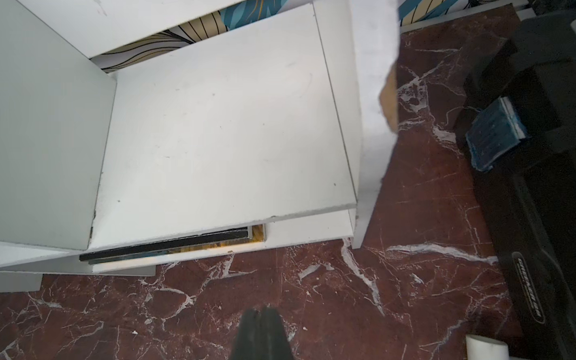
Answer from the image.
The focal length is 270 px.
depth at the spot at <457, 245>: 36.9 cm
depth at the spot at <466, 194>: 38.4 cm
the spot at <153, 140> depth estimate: 19.9 cm
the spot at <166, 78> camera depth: 21.6 cm
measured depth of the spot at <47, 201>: 16.0 cm
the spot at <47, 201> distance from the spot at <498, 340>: 42.8 cm
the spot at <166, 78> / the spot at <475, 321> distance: 41.0 cm
